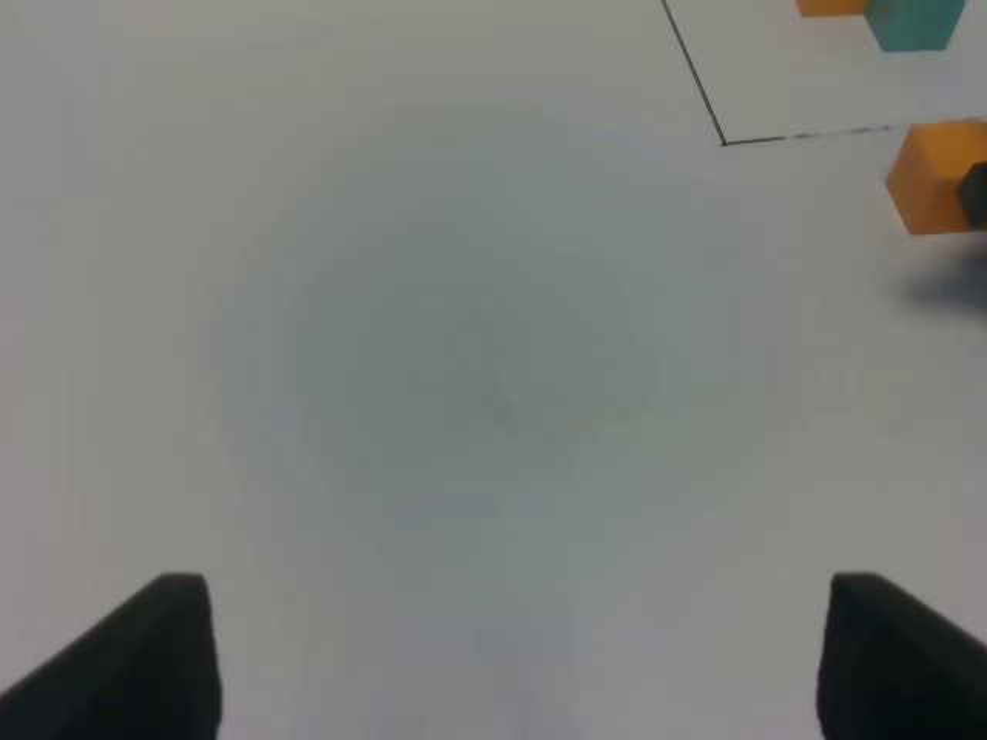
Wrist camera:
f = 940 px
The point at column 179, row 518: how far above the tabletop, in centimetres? 0.0
